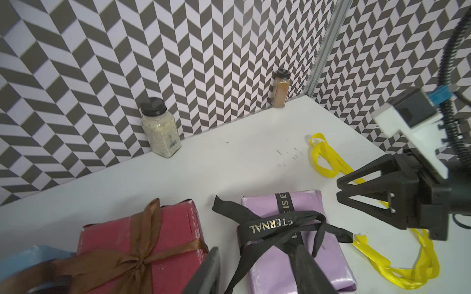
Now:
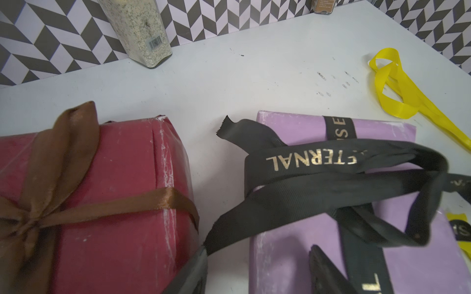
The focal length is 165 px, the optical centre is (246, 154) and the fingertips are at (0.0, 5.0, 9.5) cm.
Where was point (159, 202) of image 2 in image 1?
[194, 246]
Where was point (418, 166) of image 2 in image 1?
[319, 220]
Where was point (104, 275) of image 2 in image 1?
[174, 283]
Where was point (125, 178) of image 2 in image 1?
[177, 236]
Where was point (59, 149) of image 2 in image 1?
[148, 225]
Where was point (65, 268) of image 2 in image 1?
[156, 281]
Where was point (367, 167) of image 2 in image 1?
[298, 224]
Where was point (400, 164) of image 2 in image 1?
[311, 220]
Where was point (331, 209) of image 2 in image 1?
[280, 245]
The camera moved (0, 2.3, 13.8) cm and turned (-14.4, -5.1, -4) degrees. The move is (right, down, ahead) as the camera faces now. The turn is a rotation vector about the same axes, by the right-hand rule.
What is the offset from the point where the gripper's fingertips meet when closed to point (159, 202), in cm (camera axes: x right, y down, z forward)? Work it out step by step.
In image 1: (194, 246)
Lens distortion: small
Corrected for the turn = (194, 246) rotated by (14.4, 5.1, 4) degrees = (210, 193)
Parallax in x = 210 - 159 = 51 px
Pixels from centre = 210 - 246 = -36 px
Depth = (focal length · move right - pixels from centre · move ahead) / parallax = (165 · 0 - (-36) · 13.8) / 51 = (0 - (-496.8)) / 51 = 496.8 / 51 = 9.7 cm
Right of the camera = (x - centre x) · depth / focal length = (159 - 246) · 9.7 / 165 = -5.1 cm
Down from the camera = (y - centre y) · depth / focal length = (202 - 154) · 9.7 / 165 = 2.8 cm
From the fingertips = (right, down, depth) - fingertips = (-5.1, 2.8, 9.7) - (0.0, 5.0, 9.5) = (-5.1, -2.2, 0.2) cm
If I closed now, would that point be between the fingertips? no
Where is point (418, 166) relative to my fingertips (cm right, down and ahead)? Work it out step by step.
In image 1: (319, 220)
Lens distortion: small
Corrected for the turn = (319, 220) rotated by (14.4, 5.1, 4) degrees = (328, 182)
Parallax in x = 328 - 418 = -90 px
Pixels from centre = 328 - 246 = 82 px
Depth = (focal length · move right - pixels from centre · move ahead) / parallax = (165 · 0 - 82 · 13.8) / (-90) = (0 - 1131.6) / (-90) = -1131.6 / (-90) = 12.6 cm
Right of the camera = (x - centre x) · depth / focal length = (418 - 246) · 12.6 / 165 = 13.1 cm
Down from the camera = (y - centre y) · depth / focal length = (166 - 154) · 12.6 / 165 = 0.9 cm
From the fingertips = (right, down, depth) - fingertips = (13.1, 0.9, 12.6) - (0.0, 5.0, 9.5) = (13.1, -4.1, 3.1) cm
If I closed now, would that point be between the fingertips? no
